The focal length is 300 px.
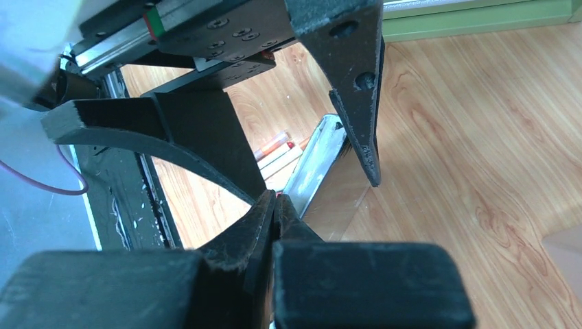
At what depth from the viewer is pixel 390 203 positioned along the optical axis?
335mm

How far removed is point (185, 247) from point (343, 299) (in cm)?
43.7

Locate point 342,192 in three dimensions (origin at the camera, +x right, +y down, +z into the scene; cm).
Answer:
(3.2, 1.7, 17.4)

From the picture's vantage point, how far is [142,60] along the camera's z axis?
0.121 m

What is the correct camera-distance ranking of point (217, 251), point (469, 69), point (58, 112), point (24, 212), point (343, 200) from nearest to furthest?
point (217, 251) < point (58, 112) < point (343, 200) < point (469, 69) < point (24, 212)

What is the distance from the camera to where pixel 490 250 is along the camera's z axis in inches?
11.72

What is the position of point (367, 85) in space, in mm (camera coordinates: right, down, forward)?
(28, -27, 103)

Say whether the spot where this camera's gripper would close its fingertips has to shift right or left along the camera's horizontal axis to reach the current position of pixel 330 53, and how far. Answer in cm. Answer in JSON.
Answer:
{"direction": "right", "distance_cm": 1.8}

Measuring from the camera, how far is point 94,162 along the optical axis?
0.499 meters

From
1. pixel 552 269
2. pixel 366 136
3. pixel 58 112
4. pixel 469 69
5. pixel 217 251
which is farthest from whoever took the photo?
pixel 469 69

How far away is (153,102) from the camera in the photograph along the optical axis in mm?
129

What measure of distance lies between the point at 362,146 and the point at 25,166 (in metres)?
0.696

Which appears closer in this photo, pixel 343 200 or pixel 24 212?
pixel 343 200

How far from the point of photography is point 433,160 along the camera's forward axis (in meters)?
0.324

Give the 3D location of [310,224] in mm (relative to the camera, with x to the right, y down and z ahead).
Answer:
(12, 33, 160)

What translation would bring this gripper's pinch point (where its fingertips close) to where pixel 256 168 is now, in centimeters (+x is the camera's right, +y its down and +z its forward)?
(-1.5, -1.4, 4.2)

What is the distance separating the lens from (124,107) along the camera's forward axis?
0.373ft

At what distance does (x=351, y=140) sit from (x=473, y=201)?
9.75 inches

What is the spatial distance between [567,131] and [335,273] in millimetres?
372

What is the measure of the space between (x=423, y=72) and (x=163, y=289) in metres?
0.368

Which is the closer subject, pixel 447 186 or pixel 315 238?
pixel 315 238

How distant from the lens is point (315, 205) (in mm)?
149

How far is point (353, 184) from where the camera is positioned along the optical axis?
0.183 metres

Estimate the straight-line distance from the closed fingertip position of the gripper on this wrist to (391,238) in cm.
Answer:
23.0

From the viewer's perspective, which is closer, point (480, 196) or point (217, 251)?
point (217, 251)

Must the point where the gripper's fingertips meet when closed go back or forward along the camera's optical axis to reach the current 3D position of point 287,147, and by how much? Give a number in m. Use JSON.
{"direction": "forward", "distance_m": 0.229}

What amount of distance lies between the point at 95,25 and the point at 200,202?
1.177 ft
